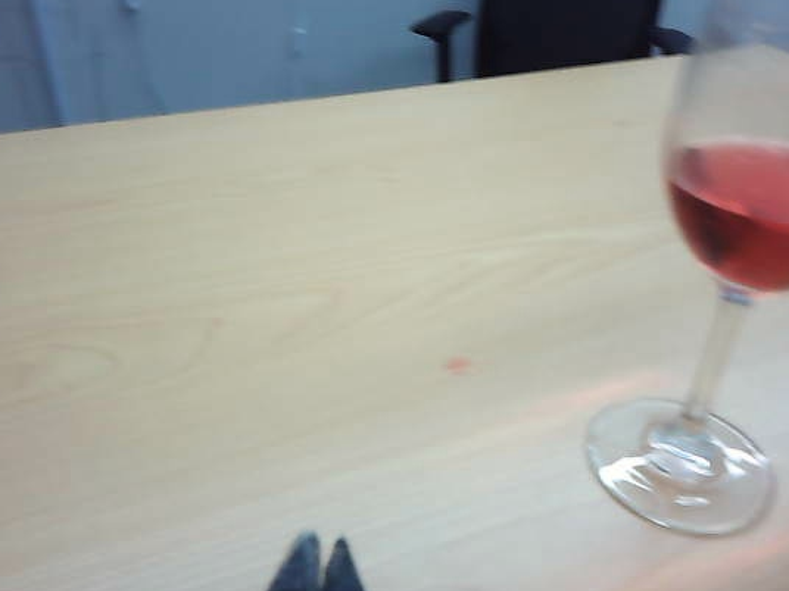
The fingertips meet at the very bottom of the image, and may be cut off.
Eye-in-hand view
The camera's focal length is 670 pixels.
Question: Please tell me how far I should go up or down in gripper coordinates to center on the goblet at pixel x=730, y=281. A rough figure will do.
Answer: 0.02 meters down

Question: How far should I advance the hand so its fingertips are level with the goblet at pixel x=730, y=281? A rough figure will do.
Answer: 0.13 meters

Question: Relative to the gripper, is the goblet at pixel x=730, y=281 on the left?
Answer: no

